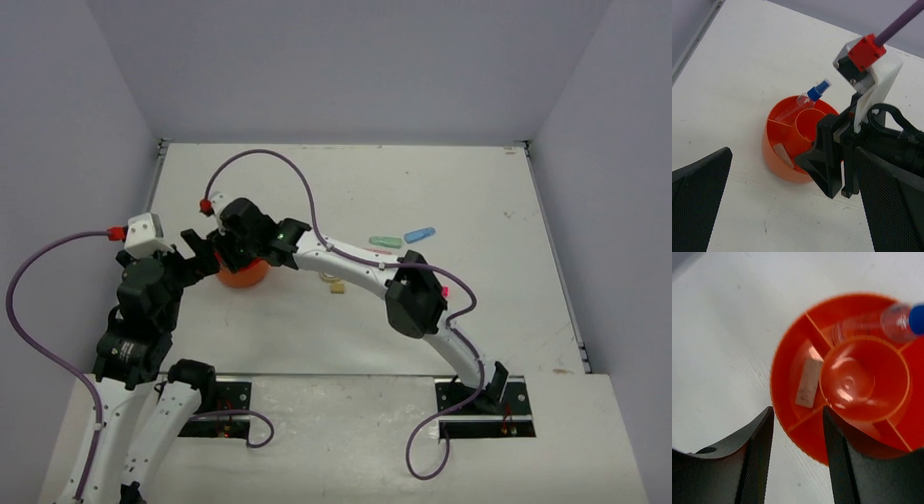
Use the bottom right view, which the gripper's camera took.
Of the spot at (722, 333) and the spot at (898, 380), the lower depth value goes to the spot at (898, 380).
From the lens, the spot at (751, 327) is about 28.6 cm away.
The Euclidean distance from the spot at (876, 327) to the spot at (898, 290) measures 12.5 cm.
